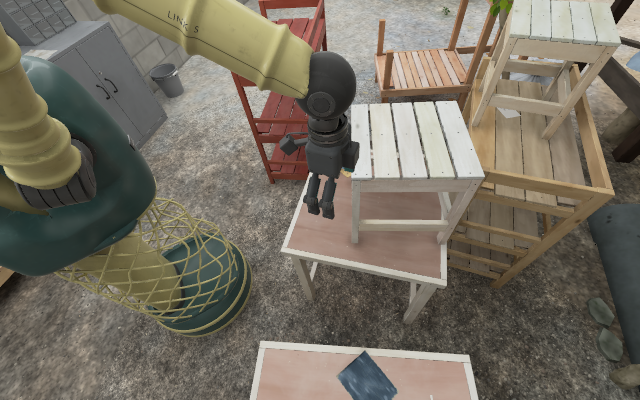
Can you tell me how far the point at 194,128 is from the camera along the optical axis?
2.734 metres

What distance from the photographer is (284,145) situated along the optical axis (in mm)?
464

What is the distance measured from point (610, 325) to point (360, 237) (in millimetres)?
1450

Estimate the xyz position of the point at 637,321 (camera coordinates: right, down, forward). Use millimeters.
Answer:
(1550, 593, 1362)

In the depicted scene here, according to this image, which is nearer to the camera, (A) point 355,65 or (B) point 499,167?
(B) point 499,167

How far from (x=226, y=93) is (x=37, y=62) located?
2.529 metres

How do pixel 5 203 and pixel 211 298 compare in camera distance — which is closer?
pixel 5 203

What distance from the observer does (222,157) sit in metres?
2.449

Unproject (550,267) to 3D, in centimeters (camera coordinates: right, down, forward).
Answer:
(135.0, 39.5, 163.4)

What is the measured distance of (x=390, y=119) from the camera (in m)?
0.931

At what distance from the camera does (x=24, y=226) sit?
0.741 metres

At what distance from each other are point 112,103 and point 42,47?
0.499m

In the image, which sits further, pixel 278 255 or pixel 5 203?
pixel 278 255

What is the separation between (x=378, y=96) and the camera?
2.776 metres

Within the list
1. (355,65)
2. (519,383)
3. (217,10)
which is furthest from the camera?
(355,65)

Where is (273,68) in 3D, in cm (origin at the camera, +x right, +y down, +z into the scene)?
(-5.5, -15.6, 33.1)

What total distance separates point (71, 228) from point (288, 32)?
878 millimetres

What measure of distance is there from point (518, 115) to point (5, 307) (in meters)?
3.171

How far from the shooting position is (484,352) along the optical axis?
1.411 m

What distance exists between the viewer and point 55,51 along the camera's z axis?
1.902 meters

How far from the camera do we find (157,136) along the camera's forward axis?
2710 millimetres

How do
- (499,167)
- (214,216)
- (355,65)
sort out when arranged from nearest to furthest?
1. (499,167)
2. (214,216)
3. (355,65)

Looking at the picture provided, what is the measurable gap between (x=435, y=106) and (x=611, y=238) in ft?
5.060
